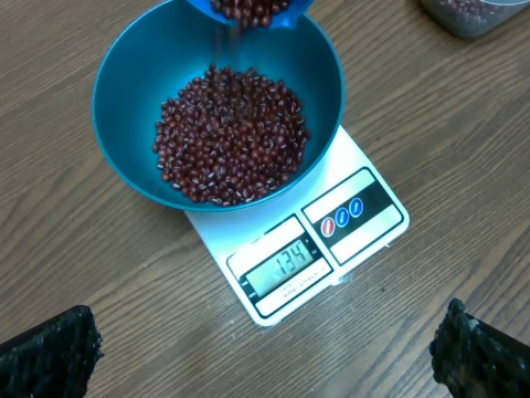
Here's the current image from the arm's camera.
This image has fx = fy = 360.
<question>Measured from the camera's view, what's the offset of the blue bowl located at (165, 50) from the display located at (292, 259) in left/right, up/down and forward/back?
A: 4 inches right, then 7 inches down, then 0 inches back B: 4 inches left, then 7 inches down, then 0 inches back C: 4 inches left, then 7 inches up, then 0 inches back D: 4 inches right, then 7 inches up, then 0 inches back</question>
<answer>C</answer>
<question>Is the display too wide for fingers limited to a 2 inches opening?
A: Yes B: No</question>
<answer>B</answer>
